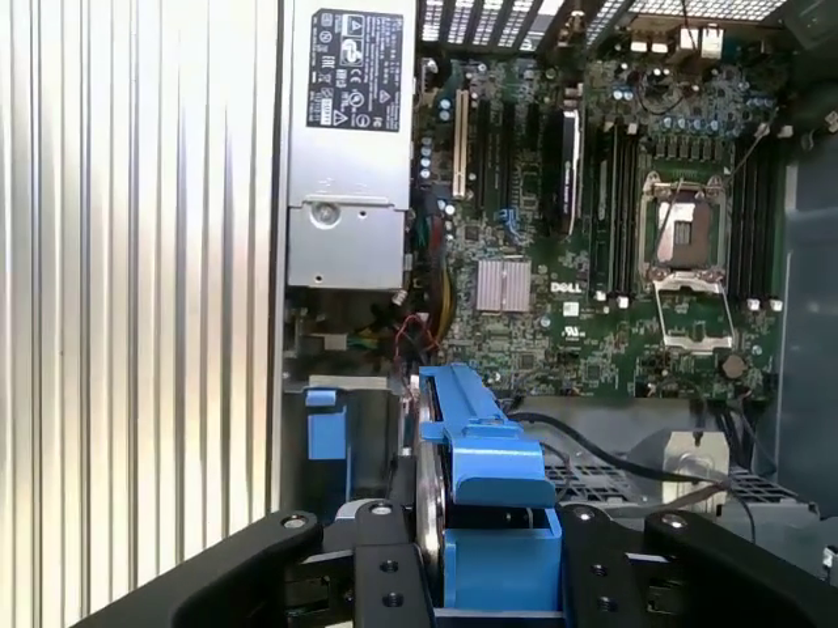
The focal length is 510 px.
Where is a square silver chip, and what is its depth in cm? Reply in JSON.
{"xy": [502, 278], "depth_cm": 42.8}
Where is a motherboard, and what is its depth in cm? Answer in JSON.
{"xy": [609, 196], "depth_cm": 43.4}
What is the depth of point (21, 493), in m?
0.442
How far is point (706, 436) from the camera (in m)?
0.365
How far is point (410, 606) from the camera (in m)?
0.073
